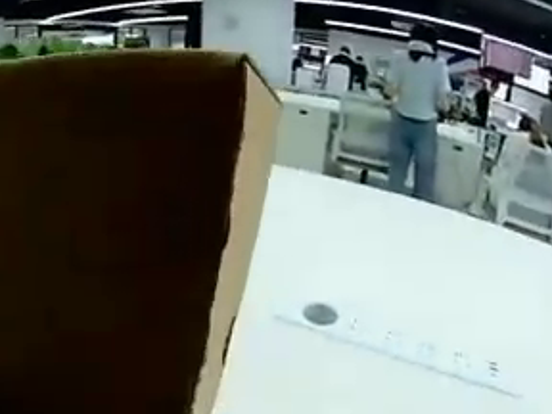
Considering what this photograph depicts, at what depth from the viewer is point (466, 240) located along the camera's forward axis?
73.9 centimetres

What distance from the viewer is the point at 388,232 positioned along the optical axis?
69.9cm

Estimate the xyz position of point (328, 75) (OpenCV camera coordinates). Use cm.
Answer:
(80.0, -181.6, 543.7)

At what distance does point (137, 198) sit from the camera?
14.1cm

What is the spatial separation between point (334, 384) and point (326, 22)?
6.603 metres

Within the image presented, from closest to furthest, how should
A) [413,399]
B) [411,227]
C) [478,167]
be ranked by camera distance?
1. [413,399]
2. [411,227]
3. [478,167]

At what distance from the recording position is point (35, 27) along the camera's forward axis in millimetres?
5093

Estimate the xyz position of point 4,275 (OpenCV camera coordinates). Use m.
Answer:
(-0.128, 0.030, 0.159)

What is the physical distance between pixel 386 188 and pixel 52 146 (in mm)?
3111

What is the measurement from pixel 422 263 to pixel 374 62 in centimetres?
619.5

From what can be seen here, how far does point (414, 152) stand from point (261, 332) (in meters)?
2.612

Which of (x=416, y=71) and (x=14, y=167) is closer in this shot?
(x=14, y=167)

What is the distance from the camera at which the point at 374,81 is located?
18.517 ft

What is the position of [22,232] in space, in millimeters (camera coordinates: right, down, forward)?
(-113, 9, 156)

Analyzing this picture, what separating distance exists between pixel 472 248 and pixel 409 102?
2.115m

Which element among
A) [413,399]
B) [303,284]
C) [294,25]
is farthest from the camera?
[294,25]

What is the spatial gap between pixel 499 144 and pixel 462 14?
158.66 inches

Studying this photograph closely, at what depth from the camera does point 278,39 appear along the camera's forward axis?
5354mm

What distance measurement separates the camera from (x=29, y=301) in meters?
0.156

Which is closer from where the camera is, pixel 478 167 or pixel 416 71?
pixel 416 71

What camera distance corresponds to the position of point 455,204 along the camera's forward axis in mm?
2939

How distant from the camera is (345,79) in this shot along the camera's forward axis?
5365 mm

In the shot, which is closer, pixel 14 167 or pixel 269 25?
pixel 14 167
